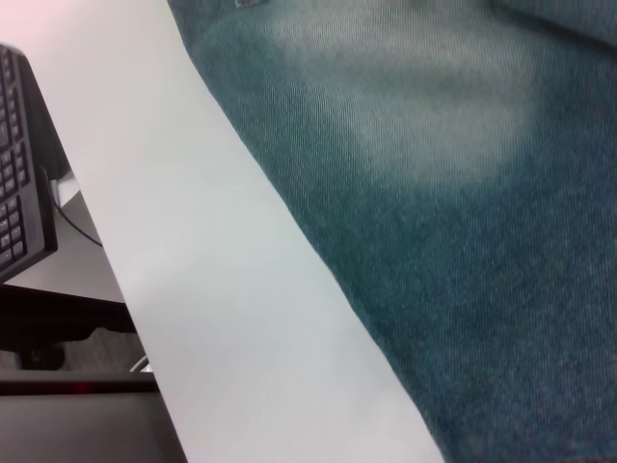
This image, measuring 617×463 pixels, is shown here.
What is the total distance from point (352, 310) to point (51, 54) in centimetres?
27.7

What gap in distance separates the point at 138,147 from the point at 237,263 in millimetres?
101

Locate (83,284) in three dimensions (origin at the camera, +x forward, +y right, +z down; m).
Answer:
(0.900, -0.354, 0.078)

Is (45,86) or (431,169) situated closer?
(431,169)

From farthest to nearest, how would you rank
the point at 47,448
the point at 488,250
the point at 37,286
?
the point at 37,286 → the point at 47,448 → the point at 488,250

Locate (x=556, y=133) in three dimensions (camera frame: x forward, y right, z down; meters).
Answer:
(0.214, 0.088, -0.036)

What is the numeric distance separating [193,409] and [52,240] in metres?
0.537

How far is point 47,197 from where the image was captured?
75.2 cm

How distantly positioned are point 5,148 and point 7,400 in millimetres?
393

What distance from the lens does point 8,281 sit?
0.755 metres

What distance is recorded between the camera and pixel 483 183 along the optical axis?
221 millimetres

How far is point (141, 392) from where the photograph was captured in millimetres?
700

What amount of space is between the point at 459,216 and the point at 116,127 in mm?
214

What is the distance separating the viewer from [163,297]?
0.297 metres

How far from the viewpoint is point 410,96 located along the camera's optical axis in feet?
0.801

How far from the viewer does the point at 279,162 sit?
0.266 metres

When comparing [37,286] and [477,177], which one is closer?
[477,177]

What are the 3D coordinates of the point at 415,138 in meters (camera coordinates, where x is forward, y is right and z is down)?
(0.239, 0.041, -0.039)

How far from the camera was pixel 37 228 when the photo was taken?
0.727 m

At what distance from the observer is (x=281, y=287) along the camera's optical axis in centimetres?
26.5

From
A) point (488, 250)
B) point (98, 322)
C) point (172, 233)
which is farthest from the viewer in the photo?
point (98, 322)

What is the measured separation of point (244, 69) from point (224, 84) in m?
0.014

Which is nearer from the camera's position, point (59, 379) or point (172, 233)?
point (172, 233)
